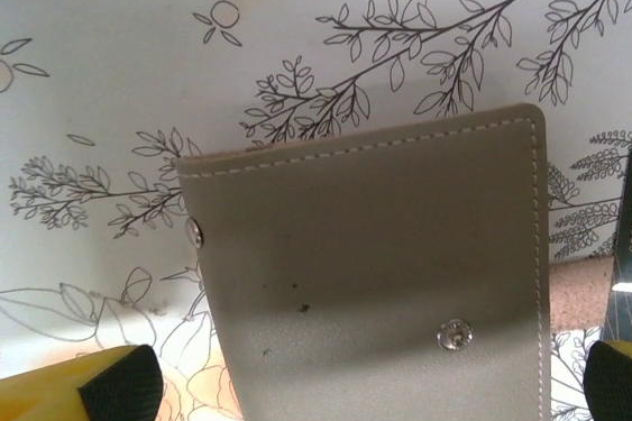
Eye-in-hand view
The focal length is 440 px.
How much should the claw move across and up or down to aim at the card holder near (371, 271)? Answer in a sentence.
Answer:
The offset is 0.0 centimetres to the left and 1.5 centimetres up.
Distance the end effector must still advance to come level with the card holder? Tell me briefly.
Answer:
The card holder: 1.3 centimetres.
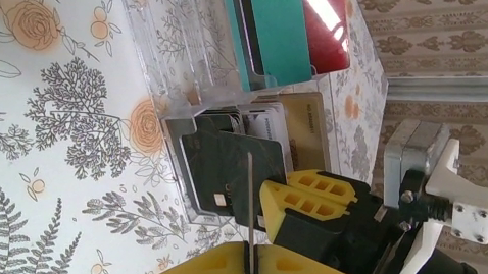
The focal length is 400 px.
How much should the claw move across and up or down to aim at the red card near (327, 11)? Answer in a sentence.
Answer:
The offset is 5.9 centimetres to the right and 1.5 centimetres up.
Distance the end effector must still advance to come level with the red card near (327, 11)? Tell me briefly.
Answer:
The red card near (327, 11): 23.0 centimetres.
